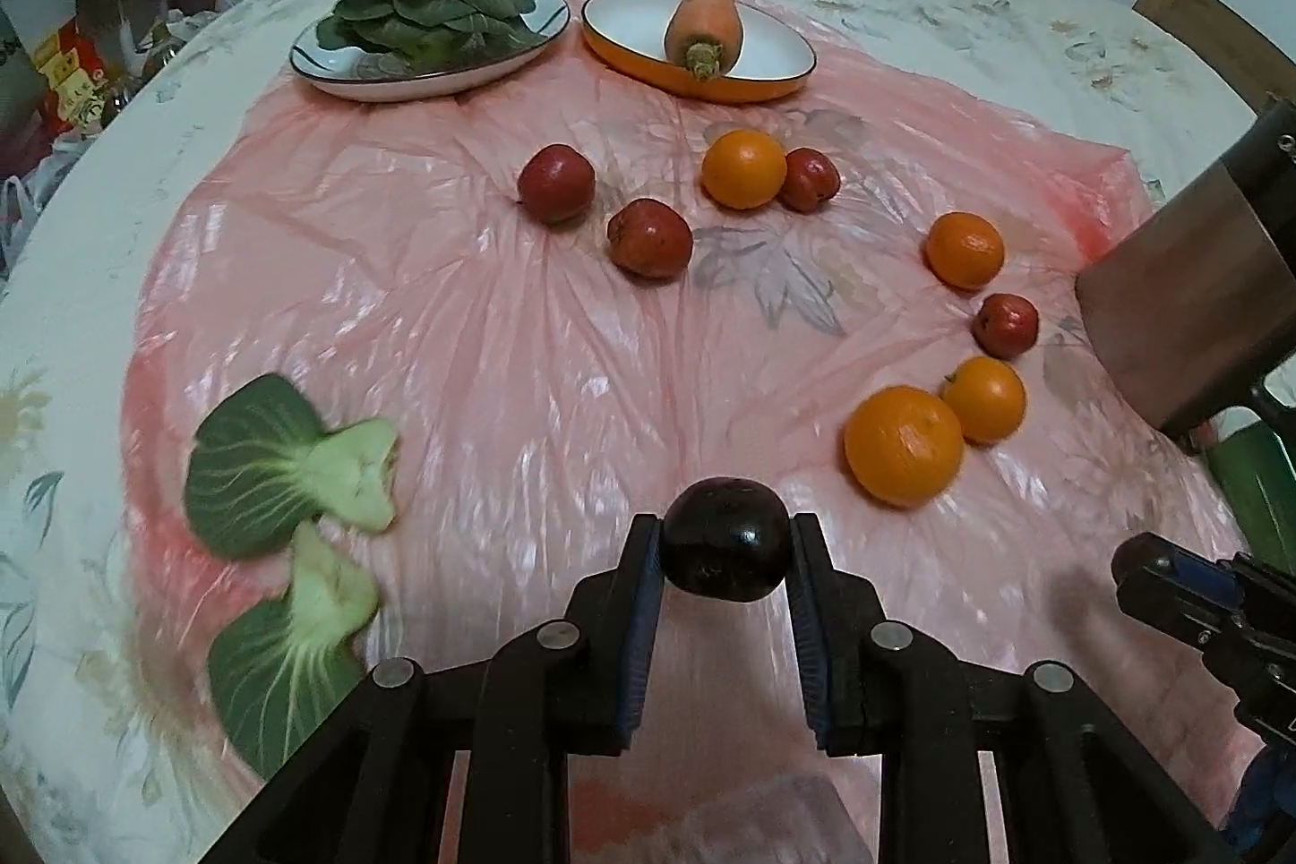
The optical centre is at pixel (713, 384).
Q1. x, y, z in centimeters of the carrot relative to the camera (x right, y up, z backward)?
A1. -0.9, 22.0, -27.5

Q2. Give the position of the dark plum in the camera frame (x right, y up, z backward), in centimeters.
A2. 0.1, -2.9, -10.4

